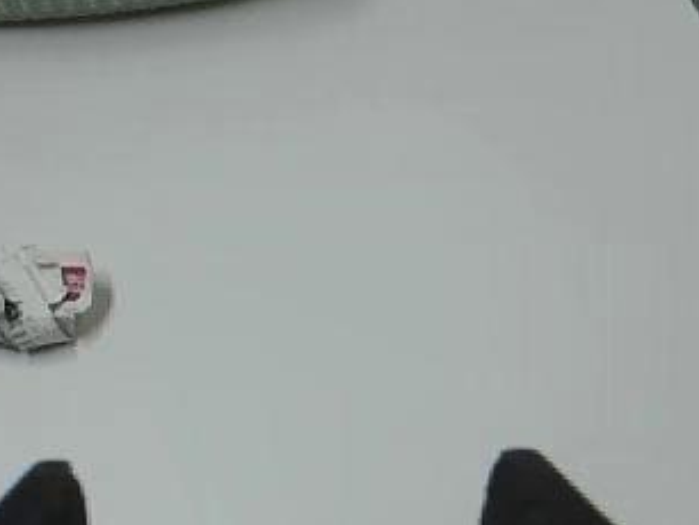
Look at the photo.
sensor-to-point <307, 423> distance: 39 cm
distance camera to point <19, 284>: 40 cm
more distant of point <161, 167> / point <540, 430>: Point <161, 167>
